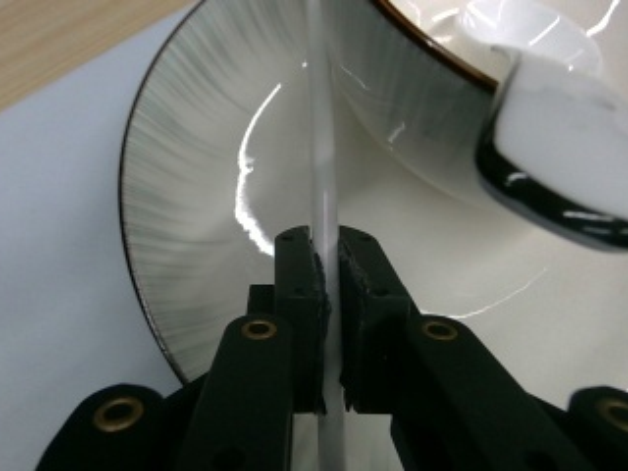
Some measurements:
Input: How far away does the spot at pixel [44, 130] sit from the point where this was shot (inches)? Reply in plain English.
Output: Relative to the camera, the spot at pixel [44, 130] sits at a depth of 5.7 in.
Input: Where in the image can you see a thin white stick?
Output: [320, 148]
